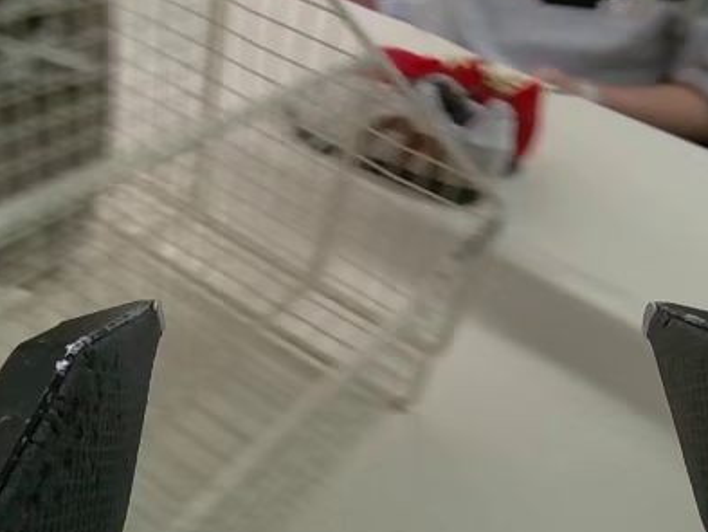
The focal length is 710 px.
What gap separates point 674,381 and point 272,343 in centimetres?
25.9

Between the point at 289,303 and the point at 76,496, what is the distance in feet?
0.94

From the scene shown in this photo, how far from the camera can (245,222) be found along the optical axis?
0.41 metres

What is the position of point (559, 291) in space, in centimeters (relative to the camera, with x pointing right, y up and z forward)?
(12.2, -1.5, 42.6)

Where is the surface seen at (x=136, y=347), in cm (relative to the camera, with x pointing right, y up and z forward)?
(-2.8, -1.0, 9.1)

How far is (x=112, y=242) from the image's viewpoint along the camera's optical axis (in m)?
0.37

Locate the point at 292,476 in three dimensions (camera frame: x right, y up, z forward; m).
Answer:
(-0.024, -0.084, 0.285)

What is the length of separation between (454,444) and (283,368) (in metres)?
0.08

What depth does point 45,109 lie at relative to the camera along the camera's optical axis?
25.2 centimetres

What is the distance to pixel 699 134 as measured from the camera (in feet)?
2.81

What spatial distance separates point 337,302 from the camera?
0.37 meters

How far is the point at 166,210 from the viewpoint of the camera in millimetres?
374

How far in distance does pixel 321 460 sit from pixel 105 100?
16.7cm

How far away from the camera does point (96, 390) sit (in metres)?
0.08

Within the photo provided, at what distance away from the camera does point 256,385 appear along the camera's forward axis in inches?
12.55

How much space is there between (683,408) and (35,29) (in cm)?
22.7

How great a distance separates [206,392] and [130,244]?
4.06 inches

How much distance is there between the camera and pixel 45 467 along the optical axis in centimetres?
6.5
